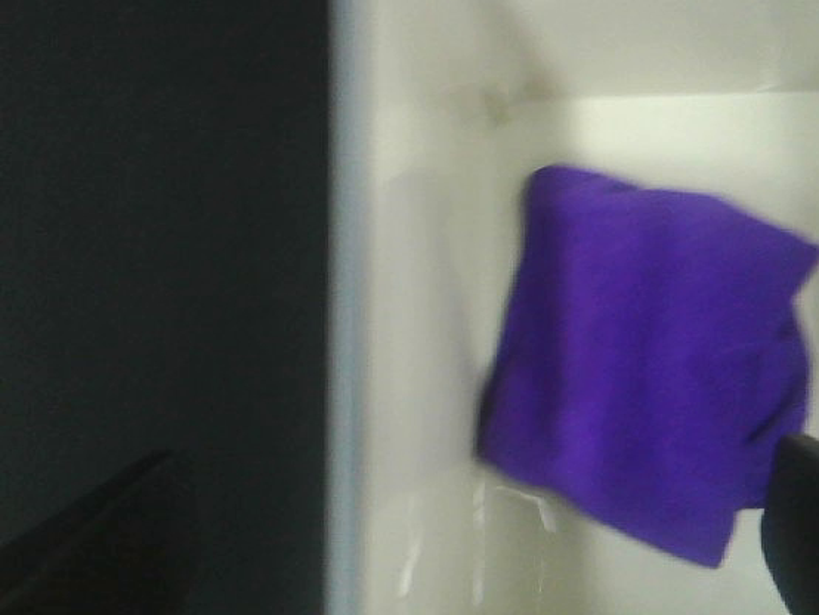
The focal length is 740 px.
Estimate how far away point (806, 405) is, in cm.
35.4
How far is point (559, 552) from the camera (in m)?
0.37
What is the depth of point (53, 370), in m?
0.42
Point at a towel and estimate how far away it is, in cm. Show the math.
Pixel: (651, 422)
Endpoints: (500, 337), (807, 402)
Apparent size = sqrt((807 - 500)^2 + (402 - 337)^2) = 314 px
Real size: about 14.9 cm
Distance = focal length * real size / apparent size = 740 * 14.9 / 314 = 35.1 cm
